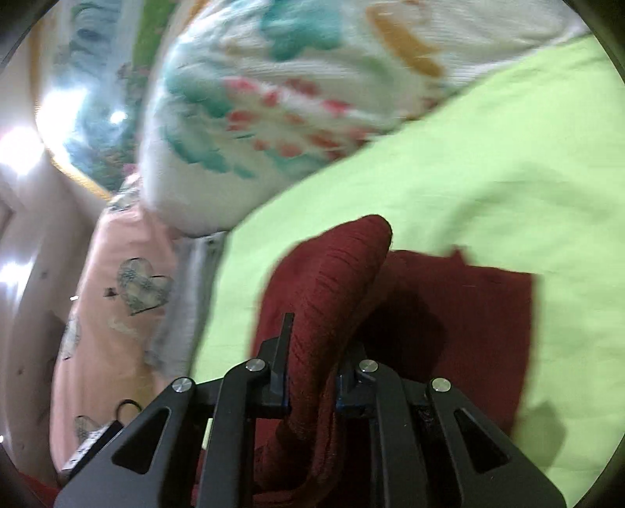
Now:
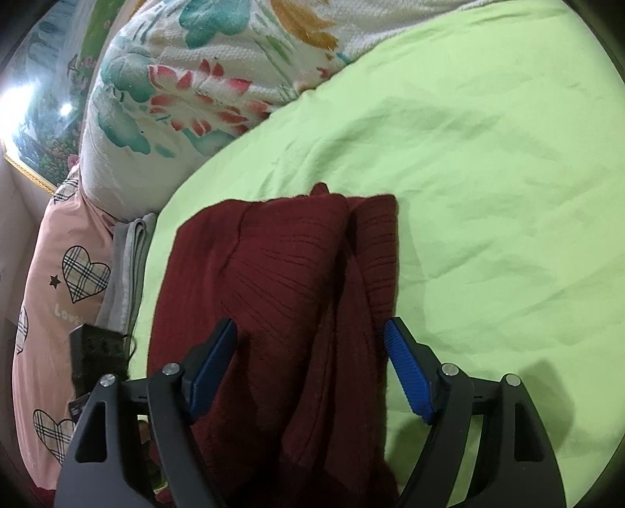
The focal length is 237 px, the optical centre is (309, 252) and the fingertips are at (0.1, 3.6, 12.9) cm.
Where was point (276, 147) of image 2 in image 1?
[387, 185]
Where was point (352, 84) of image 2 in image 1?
[467, 125]
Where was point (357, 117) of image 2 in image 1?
[495, 177]
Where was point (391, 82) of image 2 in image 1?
[516, 135]
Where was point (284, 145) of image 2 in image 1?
[397, 184]
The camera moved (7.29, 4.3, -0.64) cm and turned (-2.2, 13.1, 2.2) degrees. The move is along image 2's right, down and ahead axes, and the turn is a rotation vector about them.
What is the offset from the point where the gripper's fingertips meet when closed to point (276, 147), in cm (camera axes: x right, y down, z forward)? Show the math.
Match in image 1: (387, 185)
Lens distortion: too large to triangulate
Estimated depth ≈ 27.9 cm
Right of the camera ≈ -4.1 cm
Down from the camera ≈ -13.4 cm
Offset = (right, down, depth) − fingertips = (-4.1, -13.4, 27.9) − (0.1, 3.6, 12.9) = (-4.2, -17.0, 15.0) cm
Between the fingers? no
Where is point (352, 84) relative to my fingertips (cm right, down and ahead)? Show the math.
Match in image 1: (467, 125)
Lens distortion: too large to triangulate
Estimated depth ≈ 21.9 cm
Right of the camera ≈ 5.0 cm
Down from the camera ≈ -19.4 cm
Offset = (right, down, depth) − fingertips = (5.0, -19.4, 21.9) − (0.1, 3.6, 12.9) = (4.9, -23.0, 9.0) cm
Between the fingers? no
